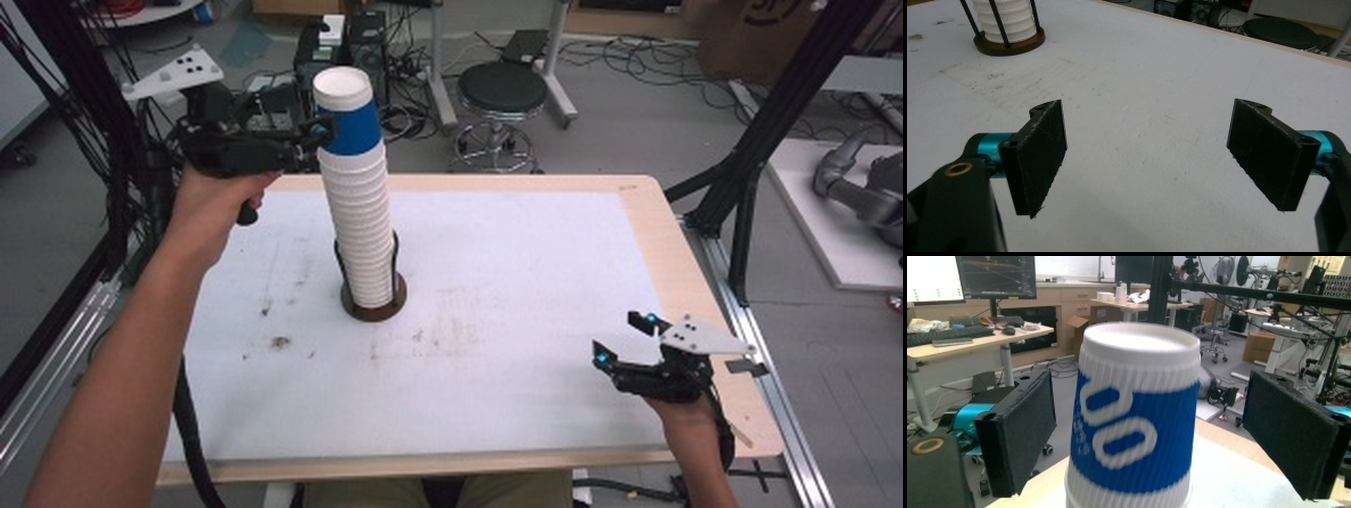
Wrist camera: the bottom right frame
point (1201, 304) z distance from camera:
16.3 ft
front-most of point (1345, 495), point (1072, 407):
point (1345, 495)
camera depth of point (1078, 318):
8.6 ft
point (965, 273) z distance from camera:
4.8 ft
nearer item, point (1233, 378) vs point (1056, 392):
point (1056, 392)
